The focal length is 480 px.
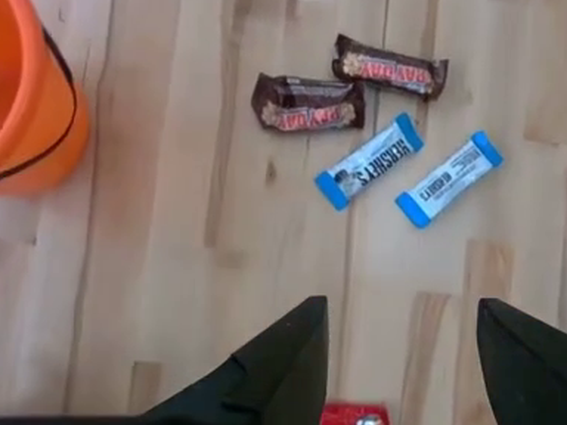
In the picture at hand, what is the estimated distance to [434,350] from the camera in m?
0.384

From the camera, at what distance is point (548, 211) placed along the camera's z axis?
388 mm

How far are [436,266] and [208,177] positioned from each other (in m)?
0.204

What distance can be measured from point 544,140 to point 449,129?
86 mm

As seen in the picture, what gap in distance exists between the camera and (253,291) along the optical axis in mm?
401

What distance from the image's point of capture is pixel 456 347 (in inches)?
15.08

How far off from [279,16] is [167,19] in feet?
0.307

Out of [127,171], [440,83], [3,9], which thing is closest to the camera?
[3,9]

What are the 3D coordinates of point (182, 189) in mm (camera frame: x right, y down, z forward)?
(-81, -18, 413)

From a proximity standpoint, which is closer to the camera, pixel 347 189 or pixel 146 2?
pixel 347 189

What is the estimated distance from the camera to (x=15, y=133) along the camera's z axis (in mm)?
287

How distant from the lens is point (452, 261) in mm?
390

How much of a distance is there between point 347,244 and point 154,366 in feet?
0.607

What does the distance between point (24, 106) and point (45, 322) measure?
7.74 inches

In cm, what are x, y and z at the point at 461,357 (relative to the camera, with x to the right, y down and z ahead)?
(15.0, 12.3, 38.2)

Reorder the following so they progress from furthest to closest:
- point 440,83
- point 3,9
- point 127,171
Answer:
point 127,171
point 440,83
point 3,9

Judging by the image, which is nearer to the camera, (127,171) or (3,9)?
(3,9)

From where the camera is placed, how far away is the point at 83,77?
0.428m

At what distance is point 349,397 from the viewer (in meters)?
0.386

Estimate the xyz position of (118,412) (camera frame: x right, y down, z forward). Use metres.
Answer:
(-0.130, 0.160, 0.399)

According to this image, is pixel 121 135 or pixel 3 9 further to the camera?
pixel 121 135

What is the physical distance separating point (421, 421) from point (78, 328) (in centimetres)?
28.9

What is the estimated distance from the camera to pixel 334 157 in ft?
1.334
